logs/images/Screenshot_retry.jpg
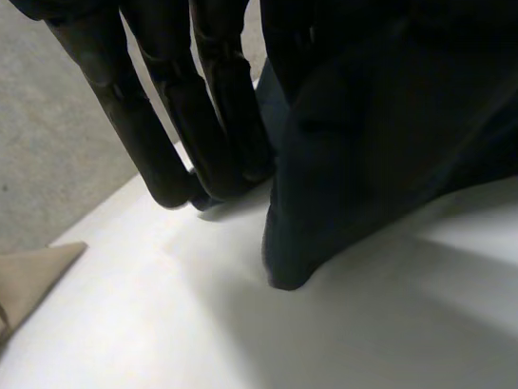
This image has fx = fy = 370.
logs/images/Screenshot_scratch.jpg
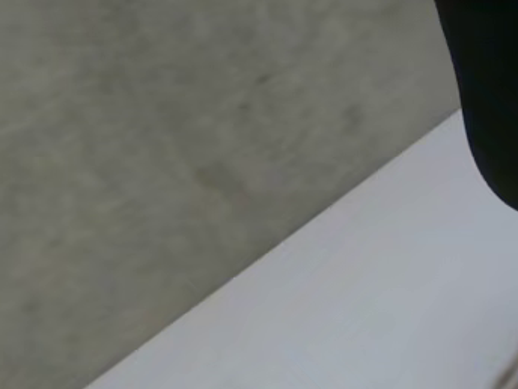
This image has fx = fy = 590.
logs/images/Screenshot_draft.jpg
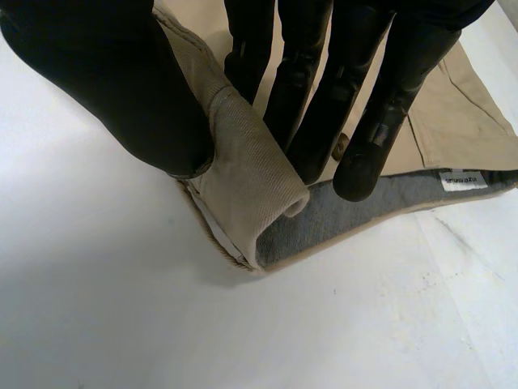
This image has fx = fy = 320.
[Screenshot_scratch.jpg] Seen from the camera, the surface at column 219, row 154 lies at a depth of 66 centimetres.
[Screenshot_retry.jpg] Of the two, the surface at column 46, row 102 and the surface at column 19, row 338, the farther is the surface at column 46, row 102.
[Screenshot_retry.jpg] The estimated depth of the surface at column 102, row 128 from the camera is 58 centimetres.
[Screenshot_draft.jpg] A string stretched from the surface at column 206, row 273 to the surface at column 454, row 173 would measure 24 centimetres.
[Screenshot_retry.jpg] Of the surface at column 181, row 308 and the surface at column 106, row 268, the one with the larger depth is the surface at column 106, row 268.
